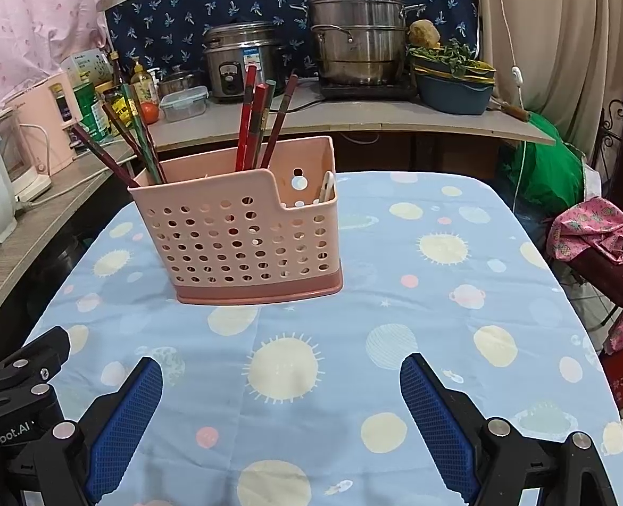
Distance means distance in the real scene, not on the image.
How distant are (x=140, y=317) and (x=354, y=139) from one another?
669 millimetres

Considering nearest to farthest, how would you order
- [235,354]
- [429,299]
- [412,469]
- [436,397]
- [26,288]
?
[436,397]
[412,469]
[235,354]
[429,299]
[26,288]

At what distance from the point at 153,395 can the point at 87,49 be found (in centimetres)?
144.2

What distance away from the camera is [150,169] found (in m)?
0.296

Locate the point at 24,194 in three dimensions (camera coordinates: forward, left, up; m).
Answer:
(0.488, 0.594, 0.137)

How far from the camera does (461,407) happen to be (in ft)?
0.259

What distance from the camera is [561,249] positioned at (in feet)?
2.617

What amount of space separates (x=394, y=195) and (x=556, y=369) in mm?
337

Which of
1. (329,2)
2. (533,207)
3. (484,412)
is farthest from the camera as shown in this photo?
(533,207)

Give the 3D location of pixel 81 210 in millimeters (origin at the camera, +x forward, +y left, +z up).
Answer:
(636, 536, 108)

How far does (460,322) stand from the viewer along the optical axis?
293mm

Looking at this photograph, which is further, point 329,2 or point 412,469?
point 329,2

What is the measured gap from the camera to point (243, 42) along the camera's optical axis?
0.830 meters

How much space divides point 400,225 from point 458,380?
0.228 meters

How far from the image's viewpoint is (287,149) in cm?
30.4

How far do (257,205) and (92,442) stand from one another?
0.230m

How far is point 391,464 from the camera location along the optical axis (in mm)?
200

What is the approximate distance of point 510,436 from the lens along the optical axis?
65 millimetres

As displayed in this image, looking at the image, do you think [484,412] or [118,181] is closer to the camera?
[484,412]

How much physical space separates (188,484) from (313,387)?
13.2 cm

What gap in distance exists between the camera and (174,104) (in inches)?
32.74

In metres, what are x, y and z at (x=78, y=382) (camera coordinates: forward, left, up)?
(0.262, 0.242, -0.134)

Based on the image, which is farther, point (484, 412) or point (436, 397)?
point (484, 412)
